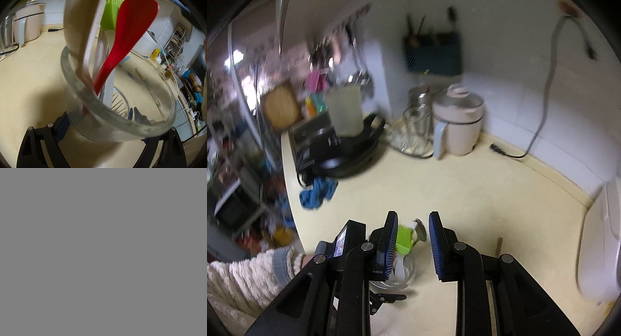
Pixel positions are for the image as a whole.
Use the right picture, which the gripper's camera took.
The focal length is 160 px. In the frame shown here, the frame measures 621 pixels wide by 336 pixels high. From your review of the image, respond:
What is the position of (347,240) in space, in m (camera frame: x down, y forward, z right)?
(0.092, 0.203, -0.093)

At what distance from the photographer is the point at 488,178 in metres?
0.452

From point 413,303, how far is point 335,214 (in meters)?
0.314

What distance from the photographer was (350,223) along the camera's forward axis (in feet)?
0.756

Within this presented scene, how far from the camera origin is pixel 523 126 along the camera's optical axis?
1.367 feet

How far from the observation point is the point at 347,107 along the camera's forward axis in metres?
0.465

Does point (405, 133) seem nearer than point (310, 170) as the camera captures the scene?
No

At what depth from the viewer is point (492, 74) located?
390 millimetres

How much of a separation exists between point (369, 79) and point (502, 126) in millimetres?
566

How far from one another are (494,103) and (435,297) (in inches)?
22.91

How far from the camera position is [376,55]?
0.468 meters

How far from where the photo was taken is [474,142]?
0.515m

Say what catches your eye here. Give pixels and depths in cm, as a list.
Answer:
- blue cloth (318, 192): 42.7 cm
- cream electric pot (459, 127): 44.4 cm
- cream worktop (478, 202): 40.0 cm

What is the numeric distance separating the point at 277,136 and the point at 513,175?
1.595m

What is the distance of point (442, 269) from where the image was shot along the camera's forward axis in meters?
0.068

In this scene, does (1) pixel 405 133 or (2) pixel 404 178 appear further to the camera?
(1) pixel 405 133

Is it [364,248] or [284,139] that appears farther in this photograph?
[284,139]

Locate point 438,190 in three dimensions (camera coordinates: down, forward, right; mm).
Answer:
(40, 441, 75)
